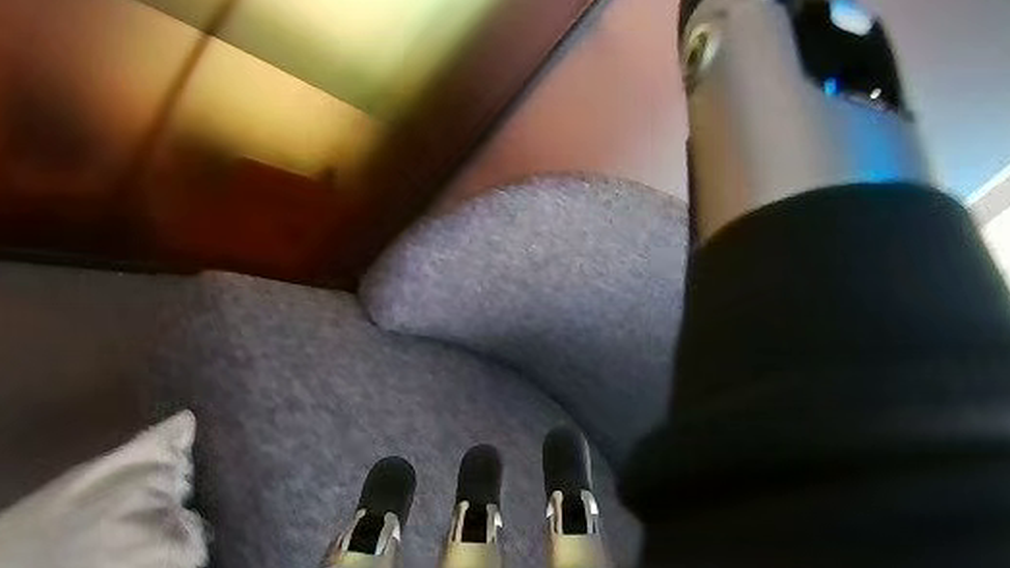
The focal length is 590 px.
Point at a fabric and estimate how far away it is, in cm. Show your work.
Pixel: (551, 275)
Edge pixels: (505, 361), (612, 180)
Size in the image = sqrt((612 - 505)^2 + (361 - 180)^2) = 210 px
True size ≈ 28.0 cm
Distance from the camera = focal length * true size / size in the image = 590 * 28.0 / 210 = 78.7 cm
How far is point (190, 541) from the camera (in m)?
0.41
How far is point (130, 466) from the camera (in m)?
0.41
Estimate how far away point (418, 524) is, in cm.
46.1
